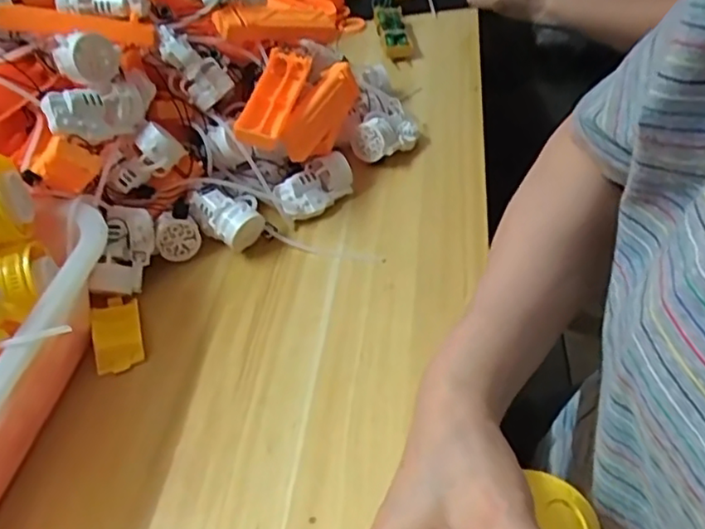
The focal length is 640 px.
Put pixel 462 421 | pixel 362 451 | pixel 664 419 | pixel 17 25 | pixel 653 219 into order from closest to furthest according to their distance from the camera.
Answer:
pixel 664 419
pixel 462 421
pixel 653 219
pixel 362 451
pixel 17 25

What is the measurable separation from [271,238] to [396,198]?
0.373 ft

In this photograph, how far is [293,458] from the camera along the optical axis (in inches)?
14.88

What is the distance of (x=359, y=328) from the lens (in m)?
0.445

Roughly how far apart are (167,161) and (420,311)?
22.4cm

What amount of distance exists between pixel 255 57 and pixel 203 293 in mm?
225

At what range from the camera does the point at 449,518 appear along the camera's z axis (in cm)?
24.5

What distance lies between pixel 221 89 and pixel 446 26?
1.337ft

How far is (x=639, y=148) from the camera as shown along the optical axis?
27.3cm

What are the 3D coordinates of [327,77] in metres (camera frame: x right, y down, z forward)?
(-0.022, -0.161, 0.552)

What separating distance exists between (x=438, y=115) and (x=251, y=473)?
409 mm

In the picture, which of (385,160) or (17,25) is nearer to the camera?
(17,25)

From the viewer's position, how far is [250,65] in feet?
1.925

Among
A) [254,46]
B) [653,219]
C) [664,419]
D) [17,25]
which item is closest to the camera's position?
[664,419]

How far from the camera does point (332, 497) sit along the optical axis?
35.6 centimetres

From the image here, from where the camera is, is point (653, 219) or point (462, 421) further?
point (653, 219)

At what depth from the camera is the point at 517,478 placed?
0.247 meters

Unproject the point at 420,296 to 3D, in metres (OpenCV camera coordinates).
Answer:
(0.050, 0.023, 0.468)

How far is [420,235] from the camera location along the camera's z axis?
1.686 feet

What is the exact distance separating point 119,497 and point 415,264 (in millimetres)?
257

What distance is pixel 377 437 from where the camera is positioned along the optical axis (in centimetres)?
38.5

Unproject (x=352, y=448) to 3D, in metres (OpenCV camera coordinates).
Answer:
(0.000, 0.109, 0.381)

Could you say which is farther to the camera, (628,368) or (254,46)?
(254,46)
